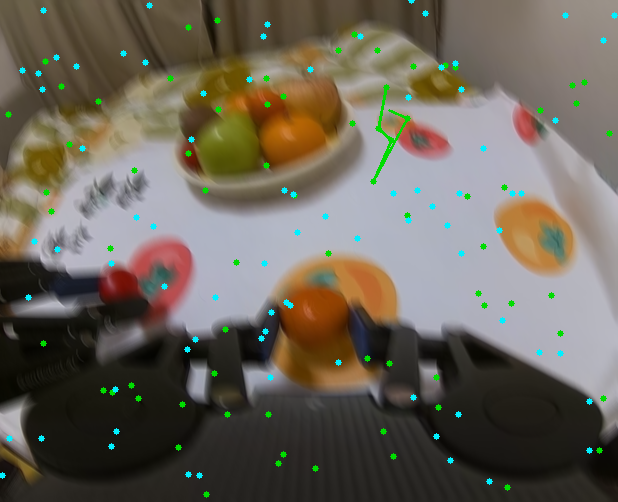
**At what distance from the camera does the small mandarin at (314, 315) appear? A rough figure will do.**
5 inches

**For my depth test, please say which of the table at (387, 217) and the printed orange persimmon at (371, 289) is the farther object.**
the table

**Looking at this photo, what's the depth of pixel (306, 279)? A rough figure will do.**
8 inches

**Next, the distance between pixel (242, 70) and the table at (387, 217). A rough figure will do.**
35 inches

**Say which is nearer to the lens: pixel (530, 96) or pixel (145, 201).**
pixel (145, 201)

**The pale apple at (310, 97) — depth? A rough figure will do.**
11 inches

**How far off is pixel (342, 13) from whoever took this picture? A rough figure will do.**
40 inches

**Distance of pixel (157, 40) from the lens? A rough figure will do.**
37 inches

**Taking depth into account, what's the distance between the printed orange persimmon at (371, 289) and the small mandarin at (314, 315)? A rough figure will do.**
3 inches

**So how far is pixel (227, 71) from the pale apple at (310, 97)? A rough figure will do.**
32 inches

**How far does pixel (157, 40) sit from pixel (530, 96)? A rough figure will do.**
58 inches

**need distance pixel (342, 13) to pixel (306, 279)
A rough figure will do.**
53 inches

